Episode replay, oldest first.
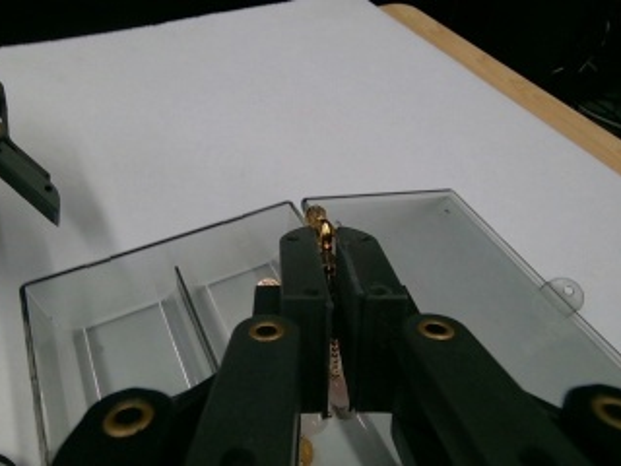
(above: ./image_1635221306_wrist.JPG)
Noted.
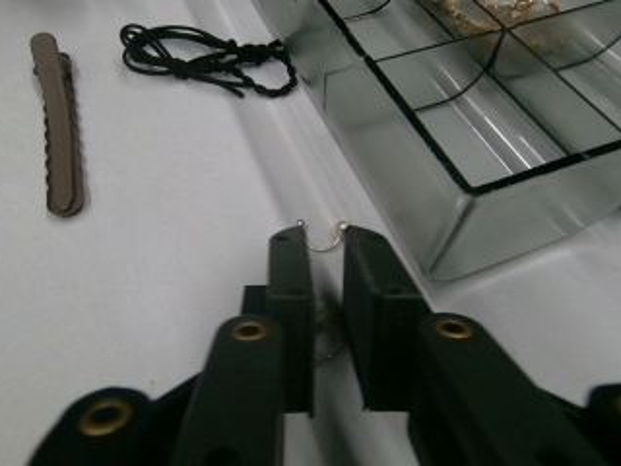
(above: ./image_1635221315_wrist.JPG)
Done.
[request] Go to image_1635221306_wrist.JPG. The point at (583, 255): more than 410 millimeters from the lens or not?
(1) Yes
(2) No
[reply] (2)
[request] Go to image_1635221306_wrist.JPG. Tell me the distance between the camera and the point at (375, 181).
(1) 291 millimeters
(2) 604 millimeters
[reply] (1)
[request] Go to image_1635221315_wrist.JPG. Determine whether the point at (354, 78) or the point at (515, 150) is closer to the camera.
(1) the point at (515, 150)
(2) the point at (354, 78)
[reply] (2)
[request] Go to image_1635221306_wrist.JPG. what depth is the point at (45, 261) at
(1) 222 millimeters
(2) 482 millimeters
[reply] (1)
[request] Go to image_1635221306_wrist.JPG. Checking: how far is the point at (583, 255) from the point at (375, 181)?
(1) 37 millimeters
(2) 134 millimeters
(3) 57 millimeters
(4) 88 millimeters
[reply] (2)
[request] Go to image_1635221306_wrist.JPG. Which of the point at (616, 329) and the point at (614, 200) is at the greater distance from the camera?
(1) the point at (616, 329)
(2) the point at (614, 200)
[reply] (2)
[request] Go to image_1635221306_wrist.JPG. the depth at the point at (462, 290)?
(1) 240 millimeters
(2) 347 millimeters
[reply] (1)
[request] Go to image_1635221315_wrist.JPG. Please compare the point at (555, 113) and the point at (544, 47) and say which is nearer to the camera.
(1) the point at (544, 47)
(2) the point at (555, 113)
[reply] (2)
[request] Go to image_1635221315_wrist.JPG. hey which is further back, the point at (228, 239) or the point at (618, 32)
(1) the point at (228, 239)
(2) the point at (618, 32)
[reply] (2)
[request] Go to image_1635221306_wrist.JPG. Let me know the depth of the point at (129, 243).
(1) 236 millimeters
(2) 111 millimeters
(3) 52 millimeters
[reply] (1)
